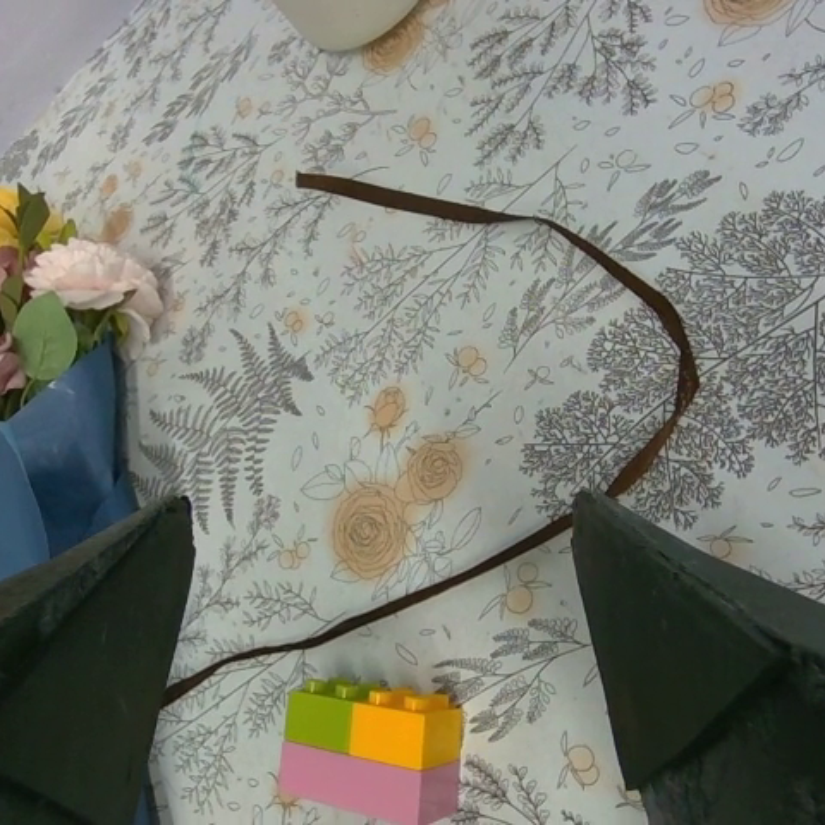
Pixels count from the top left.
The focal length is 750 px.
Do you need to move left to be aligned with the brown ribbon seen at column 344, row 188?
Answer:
Yes
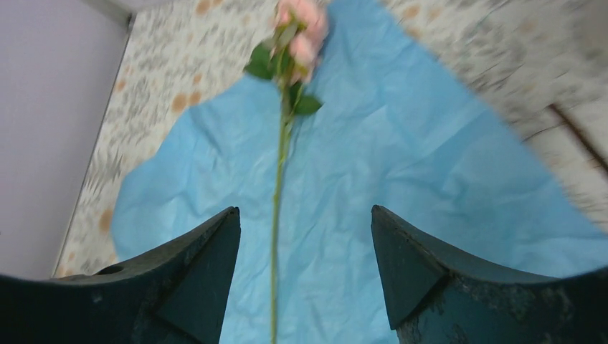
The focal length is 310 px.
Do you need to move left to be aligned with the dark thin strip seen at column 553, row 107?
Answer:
No
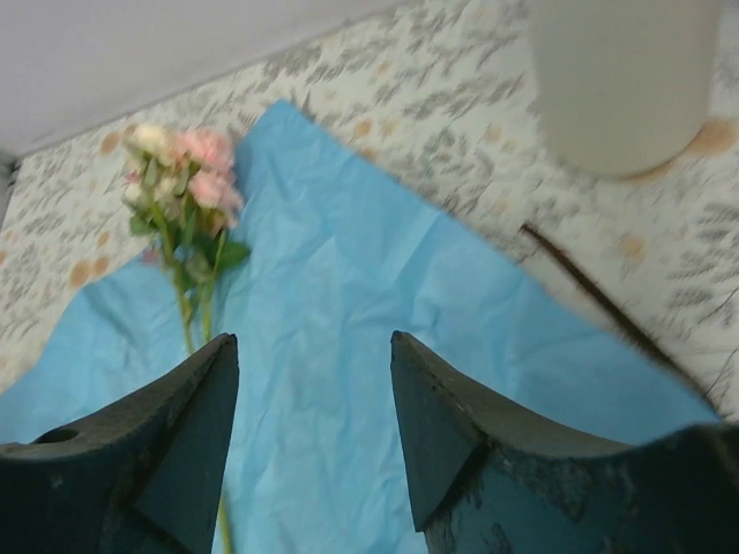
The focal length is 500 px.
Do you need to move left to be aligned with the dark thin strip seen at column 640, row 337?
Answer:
No
